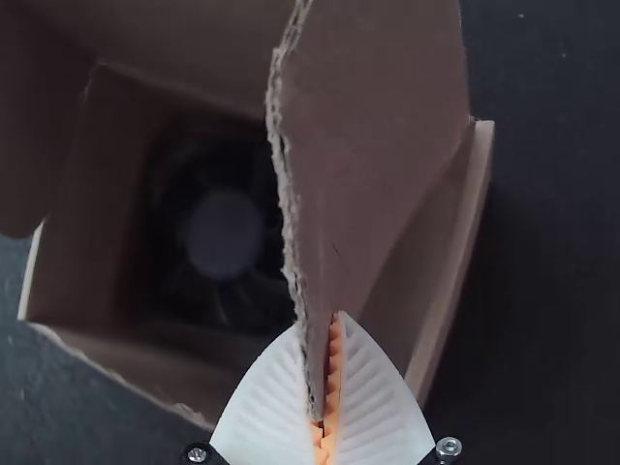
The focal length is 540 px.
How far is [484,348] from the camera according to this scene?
23.5cm

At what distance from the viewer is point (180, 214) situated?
0.829ft

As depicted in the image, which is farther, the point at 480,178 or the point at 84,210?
the point at 84,210

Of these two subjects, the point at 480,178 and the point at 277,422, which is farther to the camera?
the point at 480,178

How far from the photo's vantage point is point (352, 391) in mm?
116

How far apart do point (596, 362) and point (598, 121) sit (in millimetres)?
122

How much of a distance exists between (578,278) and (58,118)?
0.25 metres

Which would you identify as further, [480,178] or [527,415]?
[527,415]

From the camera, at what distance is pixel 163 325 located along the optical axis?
26.1 centimetres

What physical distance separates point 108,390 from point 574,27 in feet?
1.15

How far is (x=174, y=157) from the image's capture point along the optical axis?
256 millimetres

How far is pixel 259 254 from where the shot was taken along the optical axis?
0.24m

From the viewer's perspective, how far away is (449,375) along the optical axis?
238mm

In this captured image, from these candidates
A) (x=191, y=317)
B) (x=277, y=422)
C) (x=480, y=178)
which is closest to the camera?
(x=277, y=422)

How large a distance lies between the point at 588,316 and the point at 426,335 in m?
0.12

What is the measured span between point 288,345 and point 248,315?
0.12 meters

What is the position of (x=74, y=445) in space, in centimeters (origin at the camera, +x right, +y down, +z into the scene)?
(-16.2, 13.4, 29.6)

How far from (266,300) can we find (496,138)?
0.451 ft

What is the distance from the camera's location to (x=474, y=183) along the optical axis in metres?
0.16

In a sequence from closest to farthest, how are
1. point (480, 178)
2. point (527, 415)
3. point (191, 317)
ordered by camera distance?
point (480, 178) → point (527, 415) → point (191, 317)

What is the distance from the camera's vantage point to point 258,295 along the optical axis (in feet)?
0.81

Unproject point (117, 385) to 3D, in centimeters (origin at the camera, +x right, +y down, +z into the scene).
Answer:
(-12.0, 8.5, 29.1)

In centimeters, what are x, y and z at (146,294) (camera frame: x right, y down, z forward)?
(-8.7, 2.6, 26.1)
